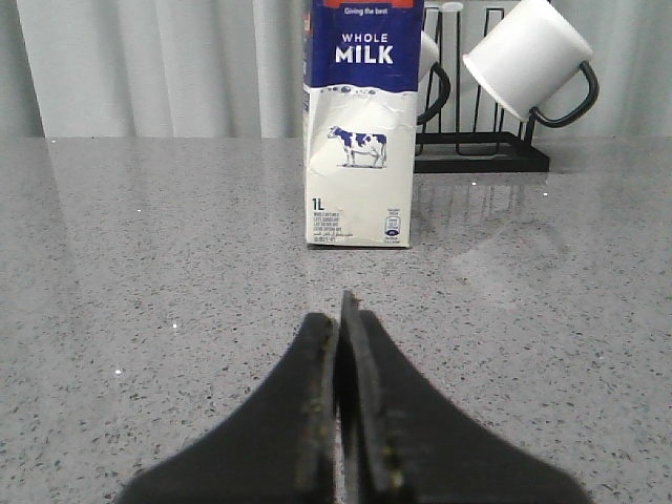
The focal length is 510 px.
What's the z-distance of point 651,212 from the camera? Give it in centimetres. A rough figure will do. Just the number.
44
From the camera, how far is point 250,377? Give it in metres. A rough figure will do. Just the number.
0.24
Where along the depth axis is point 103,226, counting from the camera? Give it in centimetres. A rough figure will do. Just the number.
42
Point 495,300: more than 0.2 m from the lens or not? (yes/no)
Yes.
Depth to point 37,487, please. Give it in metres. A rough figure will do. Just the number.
0.19
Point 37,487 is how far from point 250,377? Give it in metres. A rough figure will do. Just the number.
0.09
